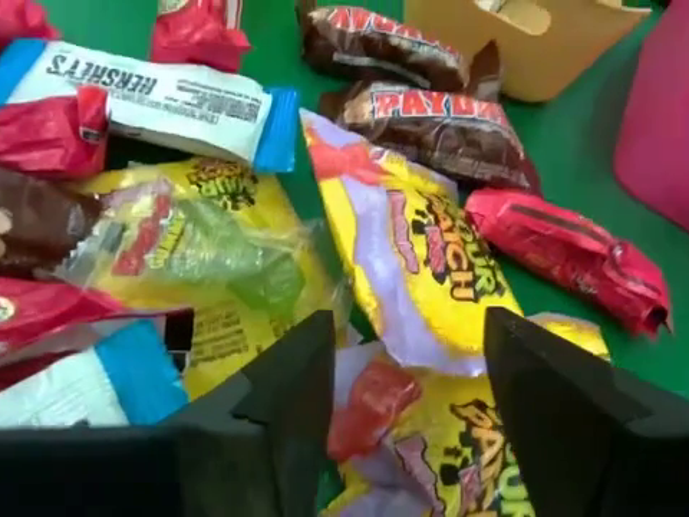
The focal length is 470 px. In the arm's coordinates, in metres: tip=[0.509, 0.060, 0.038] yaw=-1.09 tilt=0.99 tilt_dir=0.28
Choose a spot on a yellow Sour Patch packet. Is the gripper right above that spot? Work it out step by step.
Yellow Sour Patch packet: at (428, 273)
Going straight down, the gripper lands at: (405, 336)
Offset right in the picture ≈ 0.009 m
Offset up in the picture ≈ 0.022 m
Picture right, in the arm's axes = (cos(yaw), sin(yaw)) = (cos(-1.09), sin(-1.09)) = (0.462, -0.887)
Picture up, in the arm's axes = (-sin(yaw), cos(yaw)) = (0.887, 0.462)
Move = offset right × picture right + offset up × picture up = 0.009 × (0.462, -0.887) + 0.022 × (0.887, 0.462) = (0.024, 0.002) m
Target = tip + move = (0.509, 0.060) + (0.024, 0.002) = (0.533, 0.062) m
Distance to move = √(0.024² + 0.002²) = 0.024 m
Lined up (within 0.02 m)? 0.024 ≥ 0.02, so no
